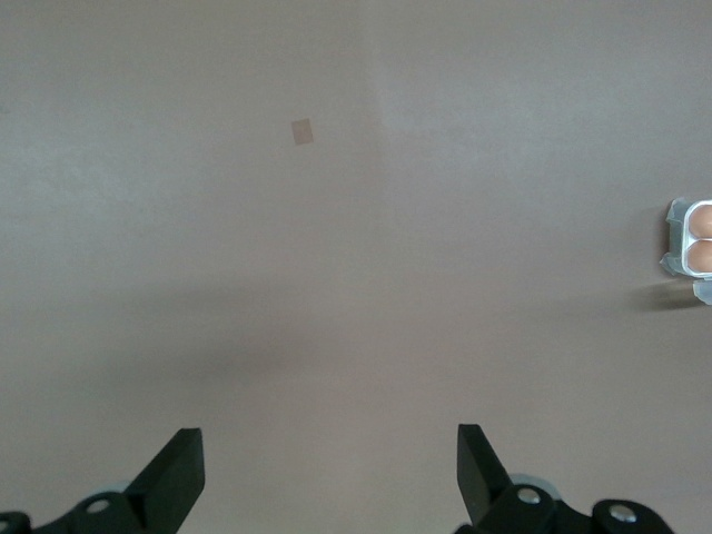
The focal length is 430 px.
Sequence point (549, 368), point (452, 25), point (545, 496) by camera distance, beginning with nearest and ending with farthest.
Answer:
1. point (545, 496)
2. point (452, 25)
3. point (549, 368)

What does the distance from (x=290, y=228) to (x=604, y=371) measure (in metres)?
0.483

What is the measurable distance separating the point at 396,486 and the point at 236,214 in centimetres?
45.2

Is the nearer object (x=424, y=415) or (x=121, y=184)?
(x=121, y=184)

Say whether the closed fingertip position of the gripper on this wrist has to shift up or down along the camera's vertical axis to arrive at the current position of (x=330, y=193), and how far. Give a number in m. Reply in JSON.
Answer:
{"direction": "up", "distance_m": 0.165}

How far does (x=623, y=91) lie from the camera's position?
548mm

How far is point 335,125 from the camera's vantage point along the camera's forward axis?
0.548 meters

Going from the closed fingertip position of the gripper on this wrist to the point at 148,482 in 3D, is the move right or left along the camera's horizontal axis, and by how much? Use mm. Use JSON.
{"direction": "left", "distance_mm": 48}

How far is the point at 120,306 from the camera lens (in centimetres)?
58.1

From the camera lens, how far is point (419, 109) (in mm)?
547

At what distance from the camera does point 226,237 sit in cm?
56.9

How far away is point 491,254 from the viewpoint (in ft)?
1.898

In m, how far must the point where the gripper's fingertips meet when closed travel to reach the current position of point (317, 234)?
0.423

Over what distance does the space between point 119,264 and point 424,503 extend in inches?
21.66

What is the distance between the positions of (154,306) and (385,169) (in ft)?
1.182

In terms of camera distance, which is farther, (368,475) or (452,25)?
(368,475)

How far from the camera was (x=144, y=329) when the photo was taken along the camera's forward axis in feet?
1.924

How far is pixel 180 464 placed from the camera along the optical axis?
0.434 feet

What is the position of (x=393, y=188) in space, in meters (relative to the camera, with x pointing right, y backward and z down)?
(0.044, -0.563, -0.108)

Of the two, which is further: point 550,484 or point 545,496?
point 550,484

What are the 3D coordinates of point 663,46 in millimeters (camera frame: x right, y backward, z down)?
(384, -540, -285)

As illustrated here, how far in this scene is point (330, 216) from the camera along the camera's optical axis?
56.7cm

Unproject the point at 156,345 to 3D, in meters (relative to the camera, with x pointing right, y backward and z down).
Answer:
(-0.279, -0.590, 0.101)

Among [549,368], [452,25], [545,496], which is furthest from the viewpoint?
[549,368]

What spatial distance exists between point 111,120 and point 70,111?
2.04 inches

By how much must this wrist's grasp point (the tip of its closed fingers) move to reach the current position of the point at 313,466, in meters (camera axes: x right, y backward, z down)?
(-0.057, -0.459, 0.221)

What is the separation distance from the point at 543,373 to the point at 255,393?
16.02 inches
